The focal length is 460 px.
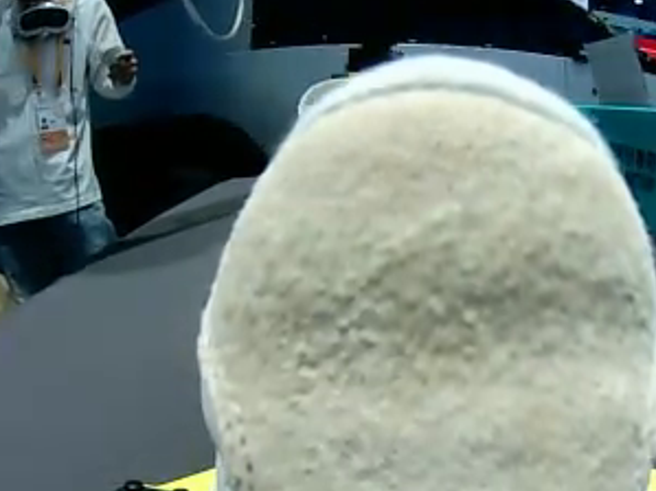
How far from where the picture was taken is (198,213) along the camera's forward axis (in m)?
0.652

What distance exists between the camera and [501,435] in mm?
49

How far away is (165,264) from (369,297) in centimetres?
40.9

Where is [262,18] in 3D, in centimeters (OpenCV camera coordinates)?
(-43.7, -131.7, 248.2)

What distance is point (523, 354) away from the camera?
0.051 metres

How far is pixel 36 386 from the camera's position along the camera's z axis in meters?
0.229

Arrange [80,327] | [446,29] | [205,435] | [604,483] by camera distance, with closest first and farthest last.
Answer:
1. [604,483]
2. [205,435]
3. [80,327]
4. [446,29]

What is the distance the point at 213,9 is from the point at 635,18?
4.742 meters

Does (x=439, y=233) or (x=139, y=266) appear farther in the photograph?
(x=139, y=266)

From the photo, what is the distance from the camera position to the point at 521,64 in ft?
7.790

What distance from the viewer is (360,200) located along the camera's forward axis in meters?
0.057

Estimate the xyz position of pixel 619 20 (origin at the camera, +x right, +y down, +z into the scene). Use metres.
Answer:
(3.211, -2.792, 4.221)

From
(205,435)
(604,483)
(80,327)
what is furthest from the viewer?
(80,327)

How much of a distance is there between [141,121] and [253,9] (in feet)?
2.986

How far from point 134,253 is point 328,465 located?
47.8 centimetres

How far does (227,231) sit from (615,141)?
0.473 metres

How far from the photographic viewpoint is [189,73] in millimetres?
2540

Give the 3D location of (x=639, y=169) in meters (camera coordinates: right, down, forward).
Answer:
(0.331, -0.092, 0.419)

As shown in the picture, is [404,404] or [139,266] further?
[139,266]

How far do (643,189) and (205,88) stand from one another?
2.536 metres

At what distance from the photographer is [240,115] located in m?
2.562

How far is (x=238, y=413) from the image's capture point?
0.058m

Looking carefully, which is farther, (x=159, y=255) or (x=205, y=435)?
(x=159, y=255)
